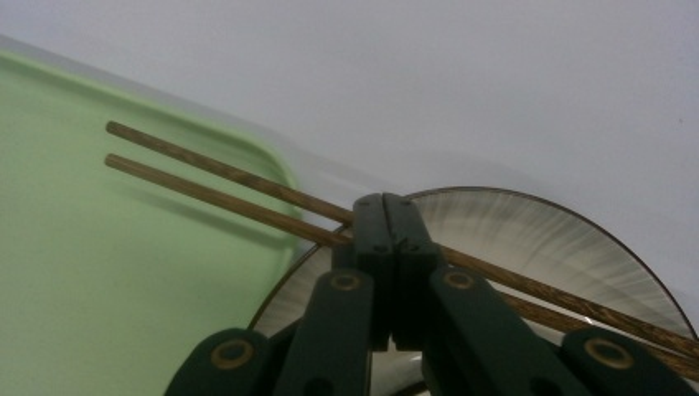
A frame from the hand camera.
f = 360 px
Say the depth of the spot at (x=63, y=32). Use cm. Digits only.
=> 16
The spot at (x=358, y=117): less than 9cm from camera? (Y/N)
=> N.
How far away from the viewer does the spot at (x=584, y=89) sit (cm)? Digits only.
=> 17
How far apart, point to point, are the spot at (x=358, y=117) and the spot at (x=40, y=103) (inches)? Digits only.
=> 6
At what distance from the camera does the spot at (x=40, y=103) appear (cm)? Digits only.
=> 16
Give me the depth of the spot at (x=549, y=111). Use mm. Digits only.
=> 169
